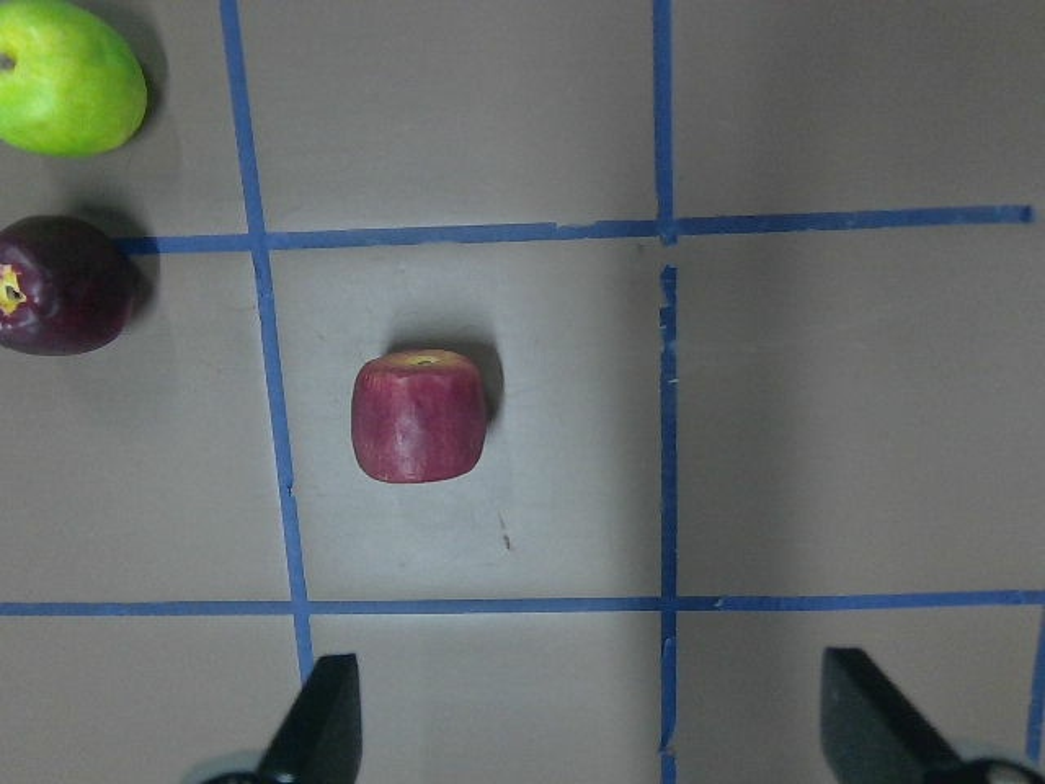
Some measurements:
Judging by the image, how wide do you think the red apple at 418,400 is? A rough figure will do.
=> 7 centimeters
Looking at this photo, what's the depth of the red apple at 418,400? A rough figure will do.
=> 39 centimeters
